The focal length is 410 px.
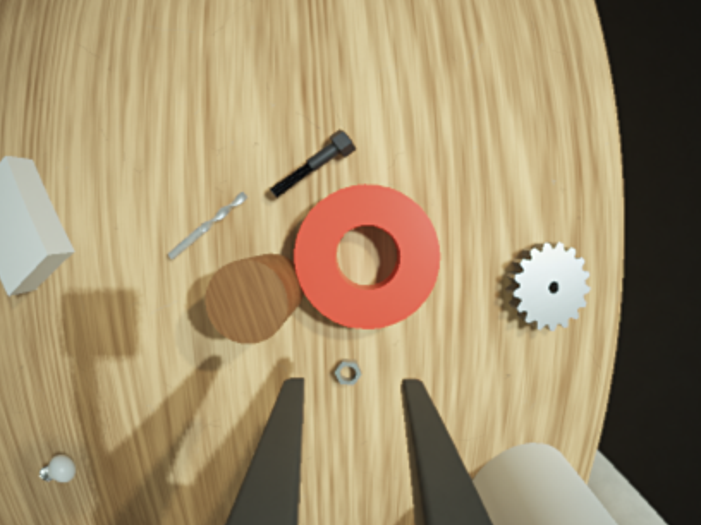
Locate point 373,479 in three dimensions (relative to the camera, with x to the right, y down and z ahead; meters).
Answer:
(0.016, 0.133, 0.228)

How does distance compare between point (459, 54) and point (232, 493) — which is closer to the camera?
point (459, 54)

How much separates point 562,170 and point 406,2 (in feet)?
0.43

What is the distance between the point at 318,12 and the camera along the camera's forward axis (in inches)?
8.21

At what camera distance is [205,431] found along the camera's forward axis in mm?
228

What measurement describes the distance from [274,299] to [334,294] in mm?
41

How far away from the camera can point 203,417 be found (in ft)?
0.74

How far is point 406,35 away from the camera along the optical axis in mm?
209

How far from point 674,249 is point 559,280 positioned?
1.721ft

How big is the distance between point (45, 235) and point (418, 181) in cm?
22.0

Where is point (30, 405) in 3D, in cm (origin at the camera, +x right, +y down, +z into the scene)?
(-24.4, 10.4, 23.1)

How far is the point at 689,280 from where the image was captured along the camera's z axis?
0.48m

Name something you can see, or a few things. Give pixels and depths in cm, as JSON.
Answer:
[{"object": "cylinder", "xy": [253, 297], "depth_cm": 16.8}, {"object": "block", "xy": [19, 225], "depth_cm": 19.4}, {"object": "bolt", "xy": [316, 162], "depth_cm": 20.5}, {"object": "nut", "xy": [347, 380], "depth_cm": 21.9}, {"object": "gear", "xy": [536, 280], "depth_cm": 20.3}]

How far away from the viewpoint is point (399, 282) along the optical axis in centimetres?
20.0

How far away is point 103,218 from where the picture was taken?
0.720 feet

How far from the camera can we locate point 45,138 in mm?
216
